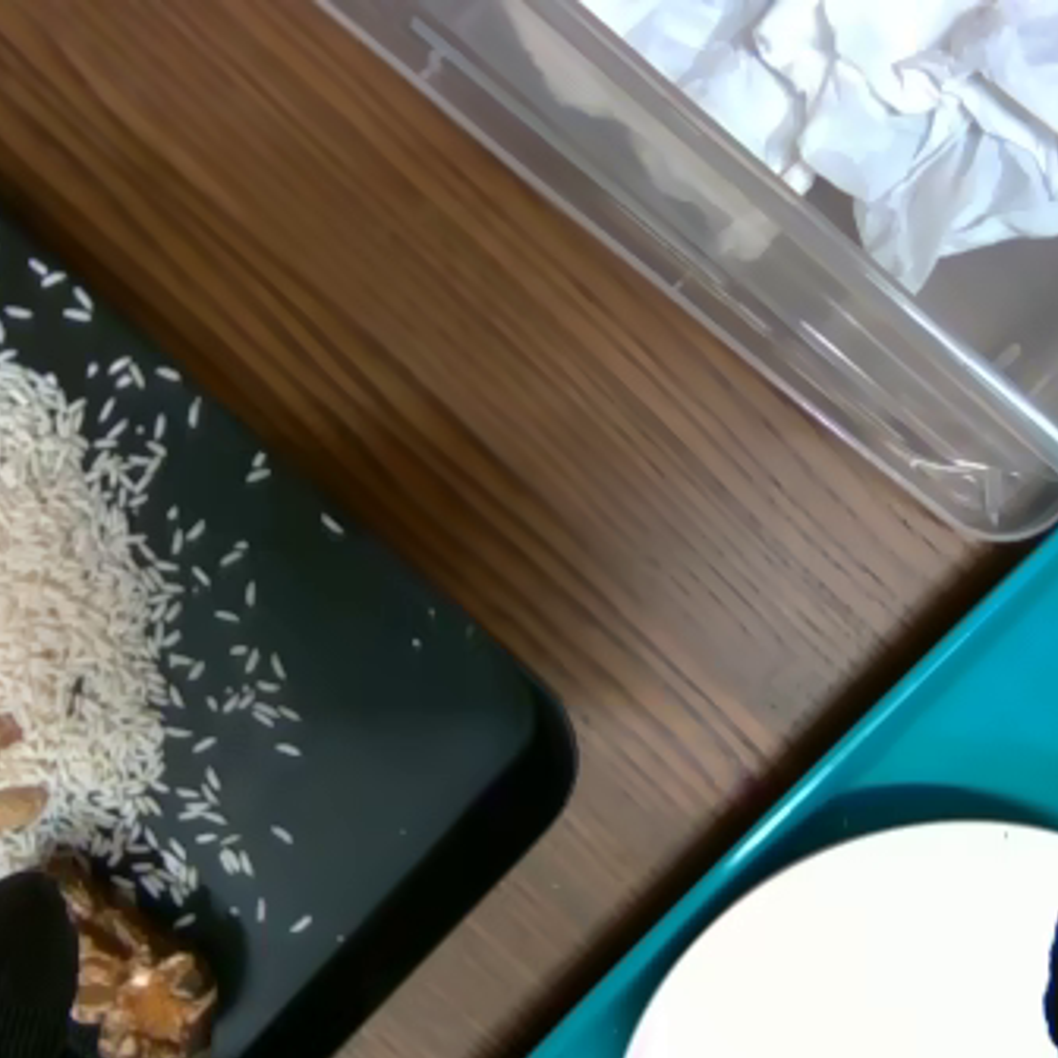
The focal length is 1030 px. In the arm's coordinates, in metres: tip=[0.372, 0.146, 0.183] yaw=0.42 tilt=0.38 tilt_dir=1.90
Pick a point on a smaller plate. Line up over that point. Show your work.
Smaller plate: at (848, 1012)
Spot straight below the gripper: (535, 637)
Offset right in the picture ≈ 0.090 m
Offset up in the picture ≈ -0.106 m
Picture right, in the arm's axes = (cos(yaw), sin(yaw)) = (cos(0.42), sin(0.42)) = (0.913, 0.408)
Picture up, in the arm's axes = (-sin(yaw), cos(yaw)) = (-0.408, 0.913)
Move = offset right × picture right + offset up × picture up = 0.090 × (0.913, 0.408) + (-0.106) × (-0.408, 0.913) = (0.125, -0.060) m
Goal = tip + move = (0.372, 0.146) + (0.125, -0.060) = (0.497, 0.086) m
Distance to move = √(0.125² + (-0.060)²) = 0.139 m
Lined up already (within 0.02 m)? 0.139 ≥ 0.02, so no
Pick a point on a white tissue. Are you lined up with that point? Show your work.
White tissue: at (952, 105)
Spot straight below the gripper: (535, 637)
Offset right in the picture ≈ 0.092 m
Offset up in the picture ≈ 0.128 m
Picture right, in the arm's axes = (cos(yaw), sin(yaw)) = (cos(0.42), sin(0.42)) = (0.913, 0.408)
Picture up, in the arm's axes = (-sin(yaw), cos(yaw)) = (-0.408, 0.913)
Move = offset right × picture right + offset up × picture up = 0.092 × (0.913, 0.408) + 0.128 × (-0.408, 0.913) = (0.032, 0.154) m
Goal = tip + move = (0.372, 0.146) + (0.032, 0.154) = (0.404, 0.300) m
Distance to move = √(0.032² + 0.154²) = 0.157 m
Lined up (within 0.02 m)? 0.157 ≥ 0.02, so no
